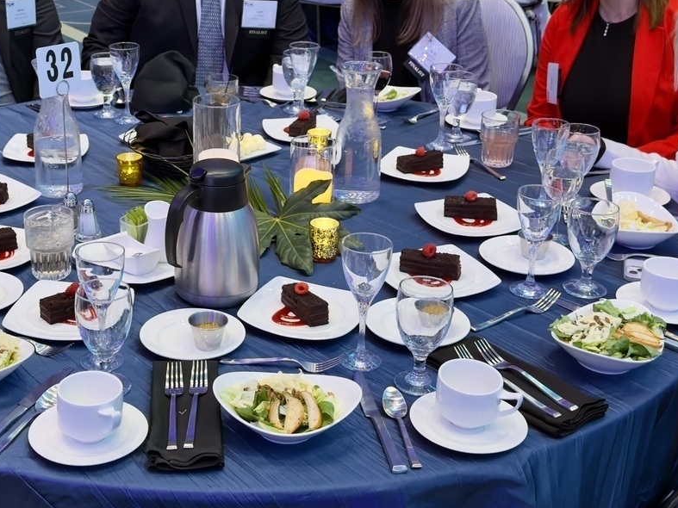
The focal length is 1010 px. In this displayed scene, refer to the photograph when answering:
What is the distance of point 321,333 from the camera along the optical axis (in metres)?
1.66

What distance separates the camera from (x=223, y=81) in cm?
340

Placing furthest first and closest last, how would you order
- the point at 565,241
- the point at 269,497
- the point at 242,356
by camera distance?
the point at 565,241, the point at 242,356, the point at 269,497

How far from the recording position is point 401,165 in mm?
2385

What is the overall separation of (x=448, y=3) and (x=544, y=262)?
1622mm

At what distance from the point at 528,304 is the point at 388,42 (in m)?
1.75

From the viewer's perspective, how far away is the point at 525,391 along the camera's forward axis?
1.54 metres

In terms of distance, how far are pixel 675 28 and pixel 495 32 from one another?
1.11 metres

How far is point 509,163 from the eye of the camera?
2.46 metres

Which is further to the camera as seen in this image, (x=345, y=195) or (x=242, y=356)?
(x=345, y=195)

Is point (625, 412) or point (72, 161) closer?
point (625, 412)

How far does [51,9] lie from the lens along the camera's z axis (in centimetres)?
362

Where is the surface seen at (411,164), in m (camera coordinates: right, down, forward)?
(0.17, -0.21, 2.38)

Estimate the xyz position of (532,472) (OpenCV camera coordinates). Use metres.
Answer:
(0.26, 0.30, 1.43)

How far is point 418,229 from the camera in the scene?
2.10 meters

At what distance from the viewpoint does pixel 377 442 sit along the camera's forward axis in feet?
4.72

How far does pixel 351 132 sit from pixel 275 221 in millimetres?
302

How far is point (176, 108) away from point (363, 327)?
129cm

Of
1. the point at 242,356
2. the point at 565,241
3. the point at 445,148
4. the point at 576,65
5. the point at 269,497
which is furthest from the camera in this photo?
the point at 576,65

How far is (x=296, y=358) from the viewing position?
1616 millimetres

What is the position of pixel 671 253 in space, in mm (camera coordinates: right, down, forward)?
(647, -4, 2066)

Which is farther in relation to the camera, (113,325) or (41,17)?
(41,17)

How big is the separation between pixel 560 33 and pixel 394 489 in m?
2.21
